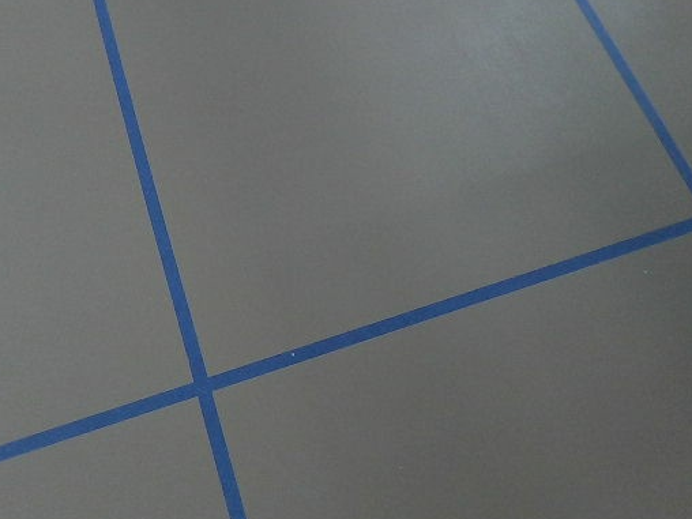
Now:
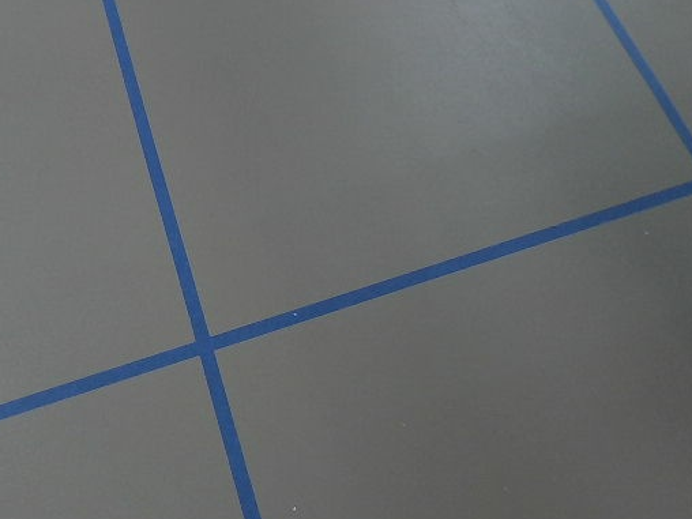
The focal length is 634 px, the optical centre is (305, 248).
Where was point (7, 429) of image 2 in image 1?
[6, 471]
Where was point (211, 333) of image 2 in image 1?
[209, 373]
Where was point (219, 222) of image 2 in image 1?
[218, 260]
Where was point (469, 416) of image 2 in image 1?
[467, 458]
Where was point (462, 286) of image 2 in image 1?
[461, 326]
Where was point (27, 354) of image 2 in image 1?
[27, 395]
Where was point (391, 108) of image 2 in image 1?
[390, 143]
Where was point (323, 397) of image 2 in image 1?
[321, 439]
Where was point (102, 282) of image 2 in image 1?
[101, 321]
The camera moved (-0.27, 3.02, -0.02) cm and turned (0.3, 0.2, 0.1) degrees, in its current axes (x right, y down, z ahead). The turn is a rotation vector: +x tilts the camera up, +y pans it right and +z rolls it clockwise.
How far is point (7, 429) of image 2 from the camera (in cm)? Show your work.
Match in image 1: (6, 471)
Lens distortion: small
Corrected for the turn = (6, 471) rotated by (-0.3, -0.2, -0.1) degrees = (3, 476)
Disparity in y = 476 − 429 = 47 px
Pixels from centre = 476 − 248 = 228 px
Depth = (focal length × move down − pixels from centre × move ahead) ÷ disparity = (634 × 3.02 − 228 × (-0.02)) ÷ 47 = (1914.68 − (-4.56)) ÷ 47 = 1919.24 ÷ 47 = 40.8 cm
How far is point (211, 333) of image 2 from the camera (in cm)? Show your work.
Match in image 1: (209, 373)
Lens distortion: small
Corrected for the turn = (209, 373) rotated by (-0.3, -0.2, -0.1) degrees = (207, 377)
Disparity in y = 377 − 333 = 44 px
Pixels from centre = 377 − 248 = 129 px
Depth = (focal length × move down − pixels from centre × move ahead) ÷ disparity = (634 × 3.02 − 129 × (-0.02)) ÷ 44 = (1914.68 − (-2.58)) ÷ 44 = 1917.26 ÷ 44 = 43.6 cm
